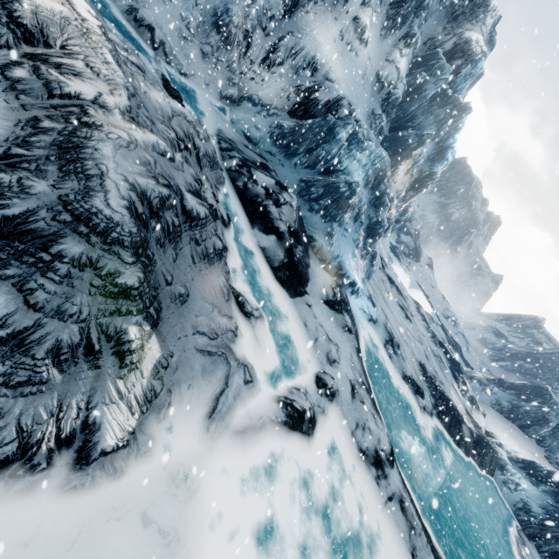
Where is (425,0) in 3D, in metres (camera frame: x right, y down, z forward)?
(13.47, -25.69, 25.73)

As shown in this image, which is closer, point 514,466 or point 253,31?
point 253,31

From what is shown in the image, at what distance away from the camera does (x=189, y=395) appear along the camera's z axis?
498cm

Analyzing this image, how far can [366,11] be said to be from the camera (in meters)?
21.9

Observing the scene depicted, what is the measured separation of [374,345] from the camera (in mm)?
14828

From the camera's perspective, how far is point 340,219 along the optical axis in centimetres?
1520

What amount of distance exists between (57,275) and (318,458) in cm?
691

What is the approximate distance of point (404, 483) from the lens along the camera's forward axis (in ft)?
30.4

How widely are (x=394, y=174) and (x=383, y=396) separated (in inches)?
941

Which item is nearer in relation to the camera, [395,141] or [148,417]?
[148,417]

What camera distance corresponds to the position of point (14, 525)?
293 centimetres

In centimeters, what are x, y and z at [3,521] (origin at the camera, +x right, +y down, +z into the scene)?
(-286, 252, 290)

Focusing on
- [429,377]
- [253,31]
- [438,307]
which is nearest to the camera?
[253,31]

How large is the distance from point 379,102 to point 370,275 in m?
16.8

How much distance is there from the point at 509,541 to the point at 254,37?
32.3 metres

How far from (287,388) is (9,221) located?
20.6 ft

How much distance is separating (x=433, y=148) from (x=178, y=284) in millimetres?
34664

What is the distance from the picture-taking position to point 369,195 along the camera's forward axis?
17.6 m

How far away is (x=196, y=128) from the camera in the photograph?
8.70 metres

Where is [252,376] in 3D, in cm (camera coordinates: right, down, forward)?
(-61, 219, 635)

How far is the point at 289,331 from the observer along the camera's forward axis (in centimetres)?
896

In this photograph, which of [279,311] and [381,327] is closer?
[279,311]

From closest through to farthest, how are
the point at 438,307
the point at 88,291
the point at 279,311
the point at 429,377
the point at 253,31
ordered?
the point at 88,291
the point at 279,311
the point at 253,31
the point at 429,377
the point at 438,307
